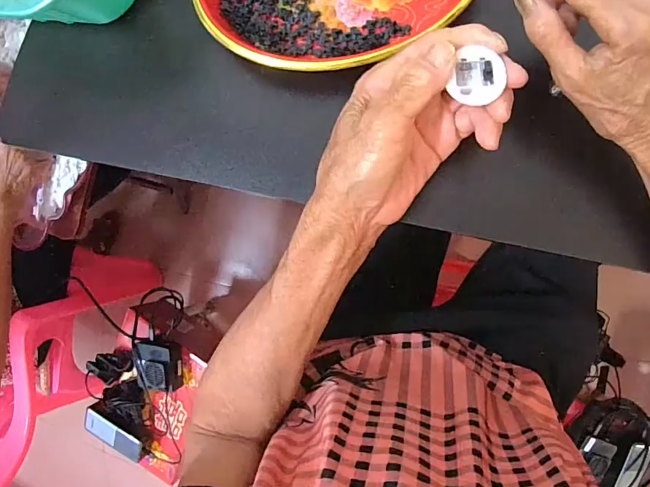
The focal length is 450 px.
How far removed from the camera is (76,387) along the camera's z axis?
92.7 centimetres

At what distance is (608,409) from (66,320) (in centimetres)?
108.3

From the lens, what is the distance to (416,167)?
0.829 feet

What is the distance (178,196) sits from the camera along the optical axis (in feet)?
3.67

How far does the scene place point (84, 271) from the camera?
1118 mm

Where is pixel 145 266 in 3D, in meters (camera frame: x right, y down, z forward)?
(-0.506, 0.064, 1.182)

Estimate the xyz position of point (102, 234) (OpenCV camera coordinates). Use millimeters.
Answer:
(-659, -22, 1204)

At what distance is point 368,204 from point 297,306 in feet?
0.28

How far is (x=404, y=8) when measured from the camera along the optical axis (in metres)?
0.29

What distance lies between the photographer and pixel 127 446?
725 millimetres

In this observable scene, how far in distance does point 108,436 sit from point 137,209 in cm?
63.3

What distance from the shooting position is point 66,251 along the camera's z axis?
80.2 cm

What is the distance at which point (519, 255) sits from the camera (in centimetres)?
49.2

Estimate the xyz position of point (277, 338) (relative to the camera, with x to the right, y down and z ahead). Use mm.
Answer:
(-33, 62, 294)

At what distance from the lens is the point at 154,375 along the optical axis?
0.69 m
